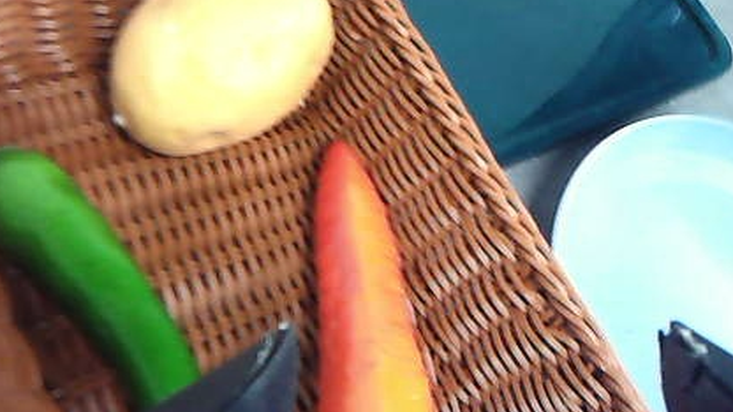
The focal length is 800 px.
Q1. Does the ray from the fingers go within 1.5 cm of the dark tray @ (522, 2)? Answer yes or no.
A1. No.

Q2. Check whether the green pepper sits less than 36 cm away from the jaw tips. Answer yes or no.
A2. Yes.

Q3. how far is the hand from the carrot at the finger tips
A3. Roughly 15.3 cm.

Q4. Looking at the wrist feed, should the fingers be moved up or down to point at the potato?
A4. Up.

